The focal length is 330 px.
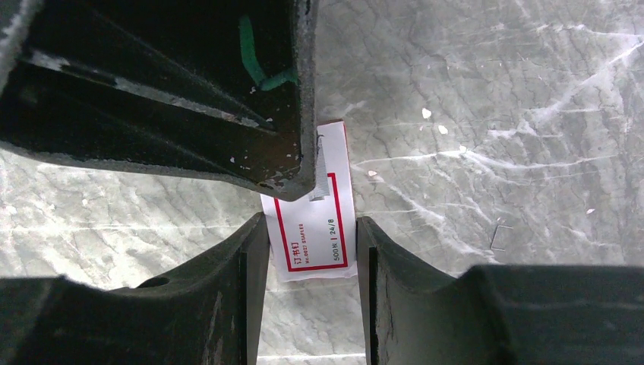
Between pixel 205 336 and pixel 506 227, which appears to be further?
pixel 506 227

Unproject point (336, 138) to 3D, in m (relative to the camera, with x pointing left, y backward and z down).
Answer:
(-0.003, -0.132, -0.017)

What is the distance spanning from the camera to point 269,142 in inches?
3.36

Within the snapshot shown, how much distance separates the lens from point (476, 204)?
0.514 ft

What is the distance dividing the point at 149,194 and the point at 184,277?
84 millimetres

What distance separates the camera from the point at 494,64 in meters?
0.14

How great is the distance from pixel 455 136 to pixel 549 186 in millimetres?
54

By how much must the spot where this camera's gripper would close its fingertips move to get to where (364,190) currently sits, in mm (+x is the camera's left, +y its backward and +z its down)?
(-23, -3, -14)

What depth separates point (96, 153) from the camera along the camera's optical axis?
6.7 centimetres

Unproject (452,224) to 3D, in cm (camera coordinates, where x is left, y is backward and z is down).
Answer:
(-6.0, -15.9, 2.1)

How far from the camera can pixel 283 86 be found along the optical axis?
0.07 m

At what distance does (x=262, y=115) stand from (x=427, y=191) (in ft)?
0.33

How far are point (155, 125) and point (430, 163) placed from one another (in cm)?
11.5

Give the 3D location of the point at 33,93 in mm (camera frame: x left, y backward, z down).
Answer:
(53, -59, -16)

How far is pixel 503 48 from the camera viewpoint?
0.459 feet

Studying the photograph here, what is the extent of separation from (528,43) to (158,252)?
19.1cm

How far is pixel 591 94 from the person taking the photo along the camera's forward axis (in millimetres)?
147

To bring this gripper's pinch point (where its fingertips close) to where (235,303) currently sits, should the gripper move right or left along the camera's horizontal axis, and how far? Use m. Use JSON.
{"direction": "left", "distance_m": 0.021}

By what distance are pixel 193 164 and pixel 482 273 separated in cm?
7.2

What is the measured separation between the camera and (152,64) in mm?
60

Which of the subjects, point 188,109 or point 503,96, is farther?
point 503,96

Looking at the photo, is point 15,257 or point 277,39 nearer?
point 277,39

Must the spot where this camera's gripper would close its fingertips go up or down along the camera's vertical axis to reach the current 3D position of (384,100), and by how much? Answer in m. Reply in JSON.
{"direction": "up", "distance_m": 0.053}

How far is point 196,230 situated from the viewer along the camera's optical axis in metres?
0.15

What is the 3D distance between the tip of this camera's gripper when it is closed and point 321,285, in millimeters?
36
